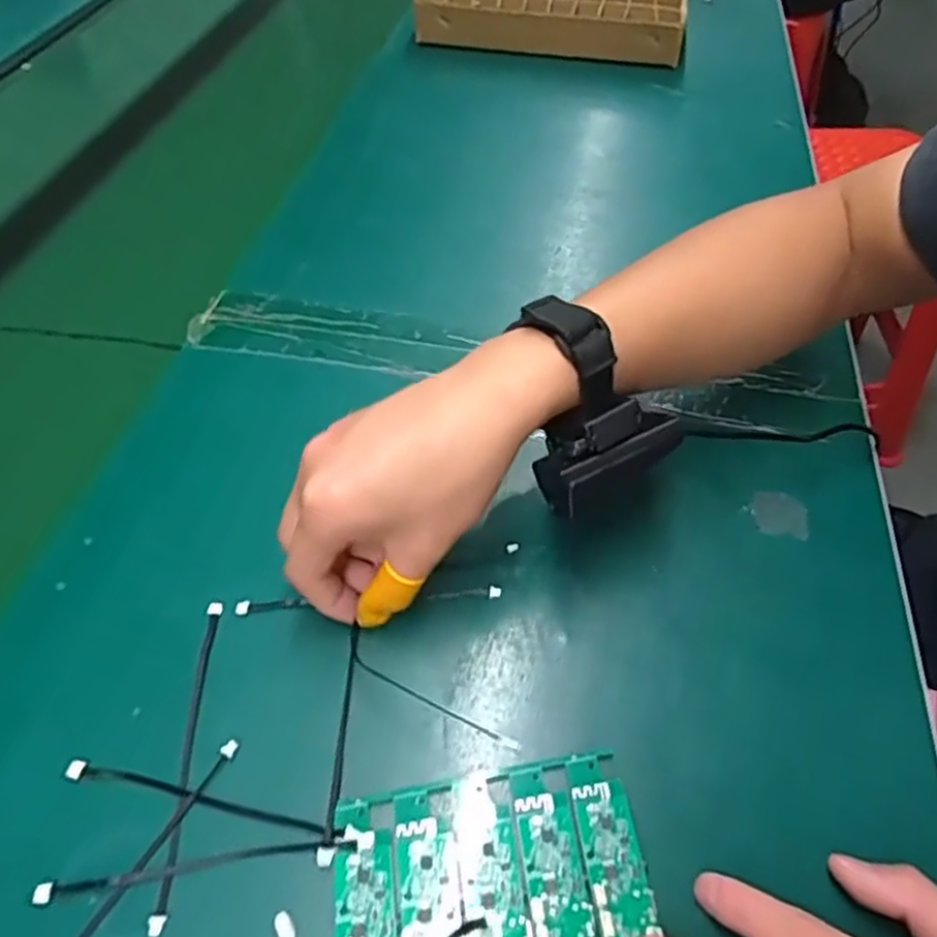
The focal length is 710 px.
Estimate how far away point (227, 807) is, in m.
0.290
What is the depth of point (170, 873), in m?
0.276
